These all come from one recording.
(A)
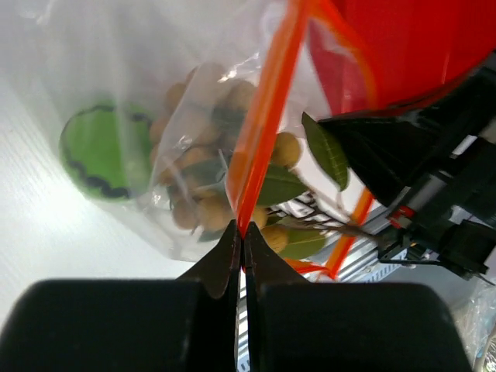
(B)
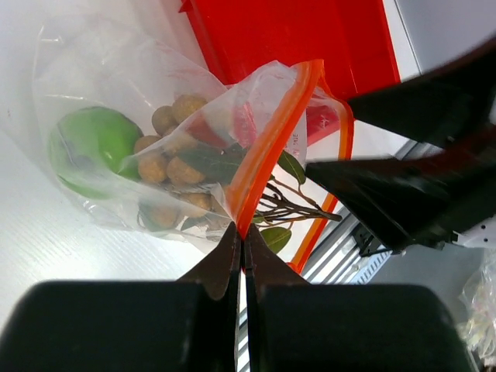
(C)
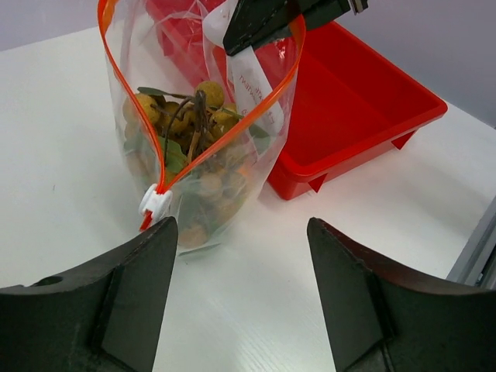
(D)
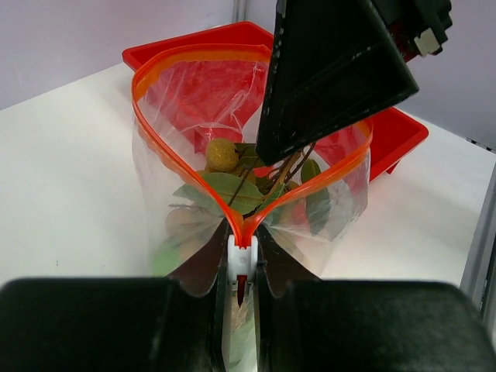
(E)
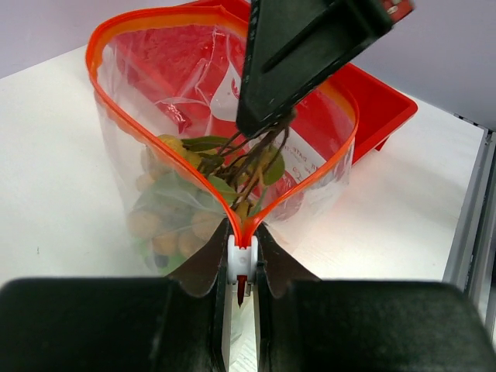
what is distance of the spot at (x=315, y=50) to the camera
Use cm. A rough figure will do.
14 cm

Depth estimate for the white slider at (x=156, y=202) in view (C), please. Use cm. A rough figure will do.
15 cm

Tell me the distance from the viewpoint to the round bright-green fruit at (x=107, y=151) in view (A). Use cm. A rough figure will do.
28 cm

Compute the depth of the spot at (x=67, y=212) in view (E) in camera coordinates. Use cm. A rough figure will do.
36 cm

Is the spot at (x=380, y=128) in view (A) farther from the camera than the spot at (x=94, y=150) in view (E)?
no

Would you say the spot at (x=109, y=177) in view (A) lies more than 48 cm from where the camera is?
no

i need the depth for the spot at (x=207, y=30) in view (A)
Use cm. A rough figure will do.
30 cm

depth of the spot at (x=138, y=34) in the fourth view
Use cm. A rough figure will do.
61 cm

